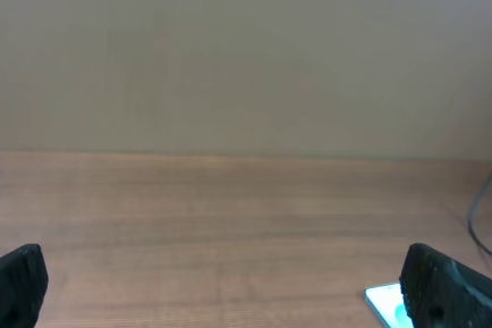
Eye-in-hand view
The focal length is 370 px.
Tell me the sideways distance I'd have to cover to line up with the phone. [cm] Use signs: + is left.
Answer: -17.2
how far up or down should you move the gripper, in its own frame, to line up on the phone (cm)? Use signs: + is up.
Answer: -26.6
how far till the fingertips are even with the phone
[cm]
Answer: 21.2
